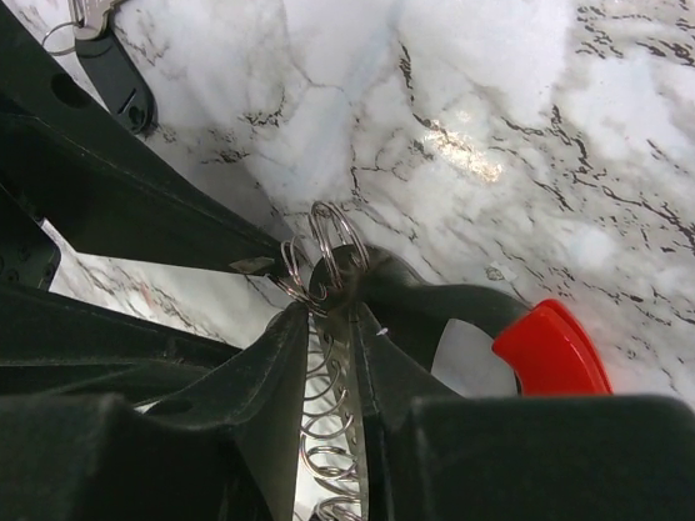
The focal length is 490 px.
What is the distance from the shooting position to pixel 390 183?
0.136m

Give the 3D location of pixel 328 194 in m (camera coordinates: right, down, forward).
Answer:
(-0.006, -0.020, 0.148)

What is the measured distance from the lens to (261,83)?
14.8cm

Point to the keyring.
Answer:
(91,11)

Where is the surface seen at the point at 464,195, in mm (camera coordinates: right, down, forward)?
(30, -17, 125)

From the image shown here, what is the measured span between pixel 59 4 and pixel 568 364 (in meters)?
0.220

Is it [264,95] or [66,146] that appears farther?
[264,95]

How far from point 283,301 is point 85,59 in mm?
121

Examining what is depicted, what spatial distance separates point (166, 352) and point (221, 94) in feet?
0.282

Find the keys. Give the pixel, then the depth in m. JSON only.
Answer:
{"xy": [113, 39], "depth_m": 0.176}

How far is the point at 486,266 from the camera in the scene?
128mm

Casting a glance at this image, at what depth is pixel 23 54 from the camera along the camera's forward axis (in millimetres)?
109

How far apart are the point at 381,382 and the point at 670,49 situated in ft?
0.275

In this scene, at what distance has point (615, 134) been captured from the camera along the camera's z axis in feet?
0.335

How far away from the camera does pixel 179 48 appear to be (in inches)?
6.37

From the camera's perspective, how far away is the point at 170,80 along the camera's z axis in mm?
169

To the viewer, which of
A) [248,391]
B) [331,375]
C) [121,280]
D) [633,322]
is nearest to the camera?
[248,391]

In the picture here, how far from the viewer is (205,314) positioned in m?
0.203

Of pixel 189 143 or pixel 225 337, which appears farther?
pixel 225 337
